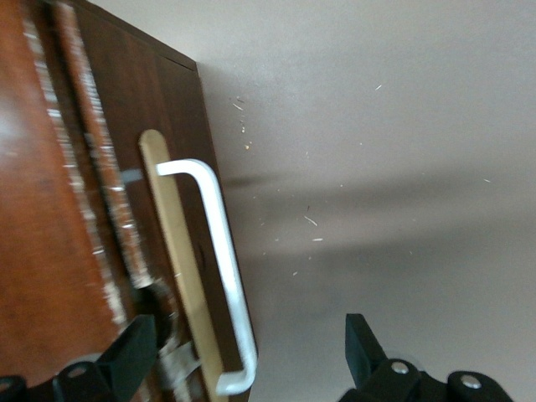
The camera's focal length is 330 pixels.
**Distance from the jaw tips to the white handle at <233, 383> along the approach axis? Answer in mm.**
About 53 mm along the axis.

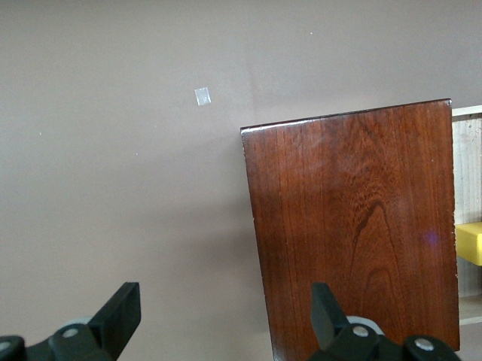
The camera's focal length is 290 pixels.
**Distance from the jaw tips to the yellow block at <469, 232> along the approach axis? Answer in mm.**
About 262 mm along the axis.

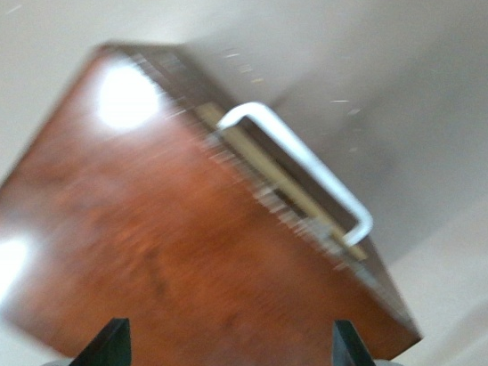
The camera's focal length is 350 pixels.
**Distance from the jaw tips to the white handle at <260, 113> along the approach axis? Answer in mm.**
About 139 mm along the axis.

